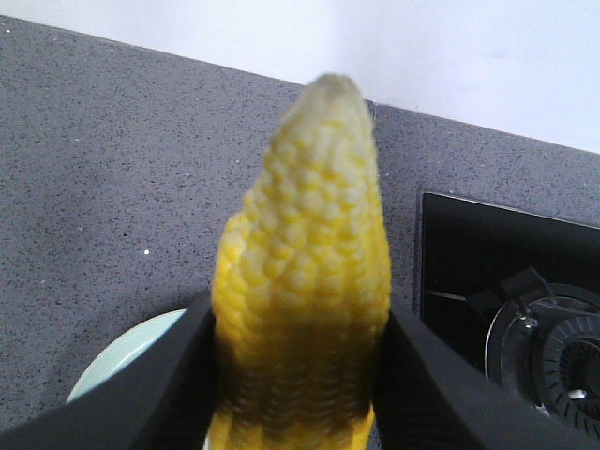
A string stretched from pixel (6, 382) to pixel (188, 35) would measure 0.35 m.
Along the camera's viewing axis, pixel (489, 291) is 0.45 m out.
Of the two, pixel (337, 386) and pixel (164, 257), the one nearest the camera is pixel (337, 386).
